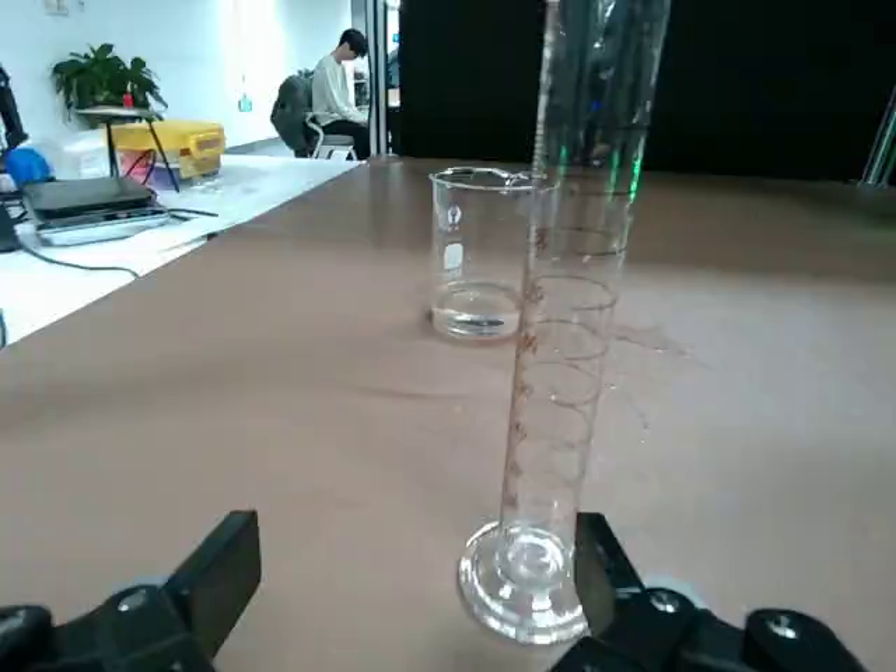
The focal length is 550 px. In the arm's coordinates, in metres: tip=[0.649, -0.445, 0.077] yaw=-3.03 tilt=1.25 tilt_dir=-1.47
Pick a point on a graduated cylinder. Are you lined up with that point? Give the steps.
Graduated cylinder: pixel (556, 406)
Where the gripper would land if lowered straight down: below the image
Gap right in the image ≈ 0.042 m
Gap up in the image ≈ 0.031 m
Image right, in the arm's axes = (cos(yaw), sin(yaw)) = (cos(-3.03), sin(-3.03)) = (-0.994, -0.111)
Image up, in the arm's axes = (-sin(yaw), cos(yaw)) = (0.111, -0.994)
Move = gap right × image right + gap up × image up = 0.042 × (-0.994, -0.111) + 0.031 × (0.111, -0.994) = (-0.038, -0.035) m
Goal = tip + move = (0.649, -0.445) + (-0.038, -0.035) = (0.611, -0.480) m
Length of the move = √((-0.038)² + (-0.035)²) = 0.052 m
Lined up (within 0.02 m)? 0.052 ≥ 0.02, so no
